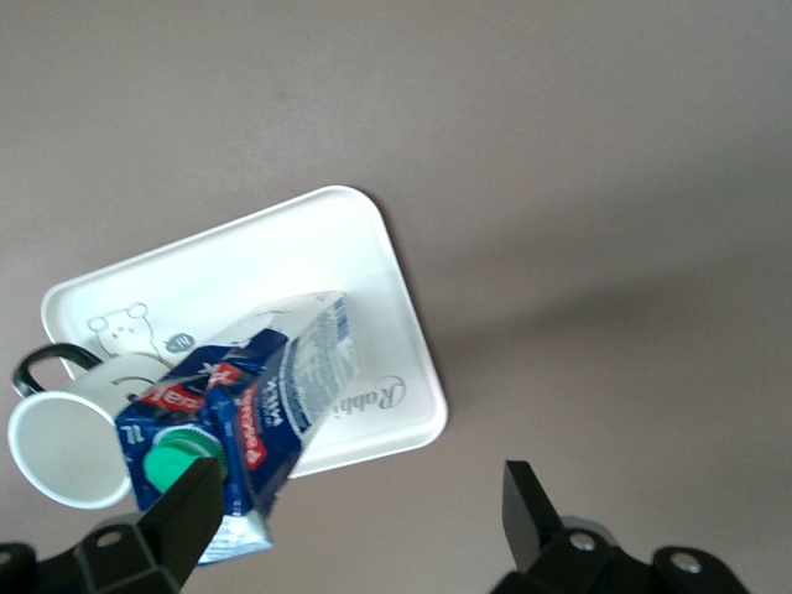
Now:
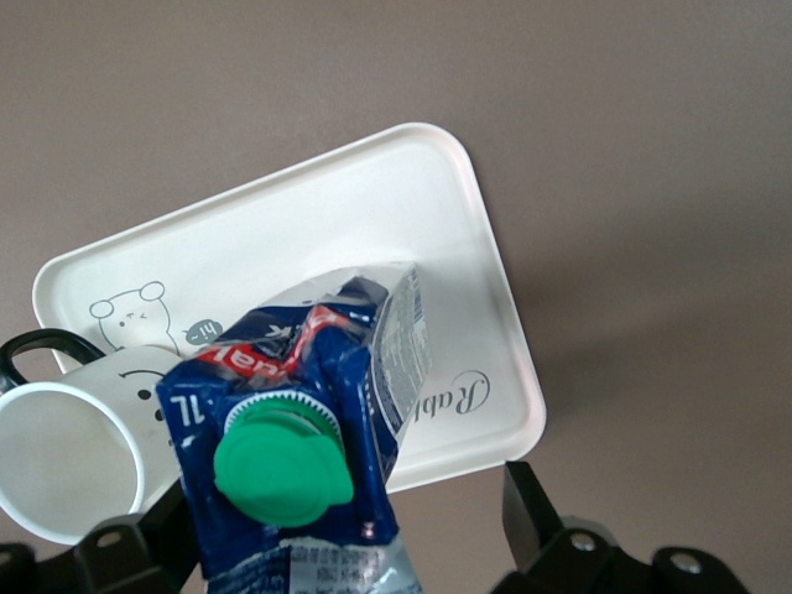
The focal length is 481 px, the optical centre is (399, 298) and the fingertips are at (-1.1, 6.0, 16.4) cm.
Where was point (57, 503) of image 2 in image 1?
[71, 475]
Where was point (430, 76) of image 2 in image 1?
[350, 145]
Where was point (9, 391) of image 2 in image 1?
[28, 397]
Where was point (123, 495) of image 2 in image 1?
[121, 470]
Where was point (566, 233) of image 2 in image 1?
[460, 270]
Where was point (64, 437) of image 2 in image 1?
[73, 428]
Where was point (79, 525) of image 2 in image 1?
[91, 493]
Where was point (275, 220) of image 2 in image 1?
[231, 258]
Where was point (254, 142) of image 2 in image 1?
[212, 195]
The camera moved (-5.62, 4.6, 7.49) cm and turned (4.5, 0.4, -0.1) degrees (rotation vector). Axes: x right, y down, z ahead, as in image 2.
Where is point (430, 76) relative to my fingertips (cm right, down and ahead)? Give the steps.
In image 1: (350, 145)
Lens distortion: small
With the camera's turn undone = (350, 145) rotated by (-4.5, -0.4, 0.1) degrees = (348, 185)
Shift in y = 185 − 76 = 109 px
Pixels from centre = 185 − 298 = -113 px
Depth = (focal length × move down − pixels from centre × move ahead) / shift = (481 × 4.6 − (-113) × 7.49) / 109 = (2212.6 − (-846.37)) / 109 = 3058.97 / 109 = 28.1 cm
Right of the camera = (x − centre x) × depth / focal length = (430 − 399) × 28.1 / 481 = 1.8 cm
Down from the camera = (y − centre y) × depth / focal length = (76 − 298) × 28.1 / 481 = -13.0 cm
From the fingertips = (right, down, depth) − fingertips = (1.8, -13.0, 28.1) − (-1.1, 6.0, 16.4) = (2.9, -19.0, 11.7) cm
Between the fingers? no
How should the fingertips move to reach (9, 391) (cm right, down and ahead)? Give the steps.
In image 1: (28, 397)
Lens distortion: small
With the camera's turn undone = (28, 397) rotated by (-4.5, -0.4, 0.1) degrees = (15, 437)
Shift in y = 437 − 391 = 46 px
Pixels from centre = 437 − 298 = 139 px
Depth = (focal length × move down − pixels from centre × move ahead) / shift = (481 × 4.6 − 139 × 7.49) / 46 = (2212.6 − 1041.11) / 46 = 1171.49 / 46 = 25.5 cm
Right of the camera ≈ -21.0 cm
Down from the camera ≈ 5.0 cm
From the fingertips = (right, down, depth) − fingertips = (-21.0, 5.0, 25.5) − (-1.1, 6.0, 16.4) = (-19.9, -1.0, 9.1) cm
Between the fingers? no
